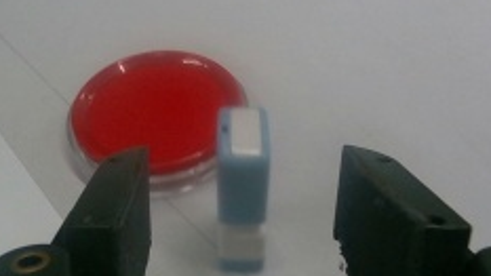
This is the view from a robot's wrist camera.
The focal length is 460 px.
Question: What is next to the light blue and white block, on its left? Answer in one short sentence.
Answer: A round red object with a clear rim is next to the block.

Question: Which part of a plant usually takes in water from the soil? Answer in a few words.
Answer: The roots

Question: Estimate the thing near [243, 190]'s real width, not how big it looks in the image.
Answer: Around 0.014 m

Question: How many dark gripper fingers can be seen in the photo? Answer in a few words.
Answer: Two fingers

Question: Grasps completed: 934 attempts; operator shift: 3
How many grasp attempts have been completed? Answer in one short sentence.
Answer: 934 grasp attempts have been completed.

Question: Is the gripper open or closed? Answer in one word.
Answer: Open

